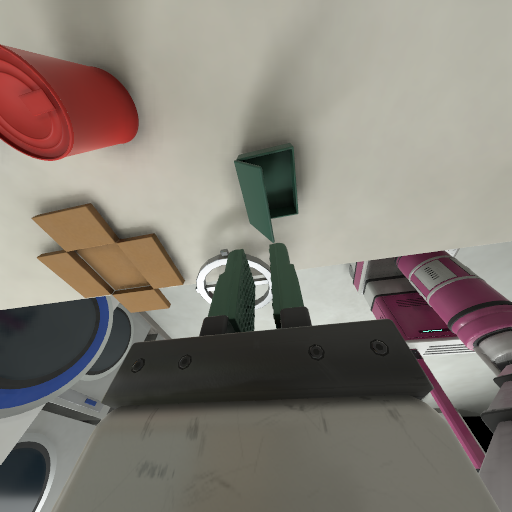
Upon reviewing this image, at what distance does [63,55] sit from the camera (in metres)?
0.222

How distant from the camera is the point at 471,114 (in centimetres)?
24.8

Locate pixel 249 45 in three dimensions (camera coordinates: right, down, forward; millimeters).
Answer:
(-8, -243, 214)

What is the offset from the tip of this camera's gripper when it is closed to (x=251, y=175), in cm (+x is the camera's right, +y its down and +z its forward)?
(-0.9, -10.4, 9.0)

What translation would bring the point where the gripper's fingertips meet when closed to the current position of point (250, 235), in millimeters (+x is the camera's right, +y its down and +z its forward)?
(-15, -50, 243)

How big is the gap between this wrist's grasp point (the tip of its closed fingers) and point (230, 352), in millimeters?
75

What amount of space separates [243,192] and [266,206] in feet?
0.229

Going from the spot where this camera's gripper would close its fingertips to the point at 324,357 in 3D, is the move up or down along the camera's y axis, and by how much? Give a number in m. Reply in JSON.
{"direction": "down", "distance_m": 0.022}

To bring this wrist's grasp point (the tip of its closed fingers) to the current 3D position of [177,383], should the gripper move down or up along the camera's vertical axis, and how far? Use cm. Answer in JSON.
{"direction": "down", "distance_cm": 3.2}

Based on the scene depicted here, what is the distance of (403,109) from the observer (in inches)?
9.69

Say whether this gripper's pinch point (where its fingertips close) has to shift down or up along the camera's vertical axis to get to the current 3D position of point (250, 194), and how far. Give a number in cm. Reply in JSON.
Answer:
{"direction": "up", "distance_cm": 9.2}

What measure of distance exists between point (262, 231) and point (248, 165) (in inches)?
3.60

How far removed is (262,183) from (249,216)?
96mm

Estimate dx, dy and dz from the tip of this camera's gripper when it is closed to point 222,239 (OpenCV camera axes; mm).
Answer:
(-73, -42, 251)

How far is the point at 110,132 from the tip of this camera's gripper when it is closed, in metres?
0.249

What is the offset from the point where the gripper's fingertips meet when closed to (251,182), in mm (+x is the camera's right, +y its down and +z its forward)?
(-10, -100, 100)

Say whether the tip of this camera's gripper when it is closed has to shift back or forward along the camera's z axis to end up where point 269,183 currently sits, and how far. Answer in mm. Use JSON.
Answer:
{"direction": "forward", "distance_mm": 176}

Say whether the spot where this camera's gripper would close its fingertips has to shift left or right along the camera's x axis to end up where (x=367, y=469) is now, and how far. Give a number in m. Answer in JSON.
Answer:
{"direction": "right", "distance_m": 0.018}

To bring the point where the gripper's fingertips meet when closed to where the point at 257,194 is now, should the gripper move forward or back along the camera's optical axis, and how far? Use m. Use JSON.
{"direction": "forward", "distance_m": 0.099}

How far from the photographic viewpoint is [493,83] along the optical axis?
22.9cm
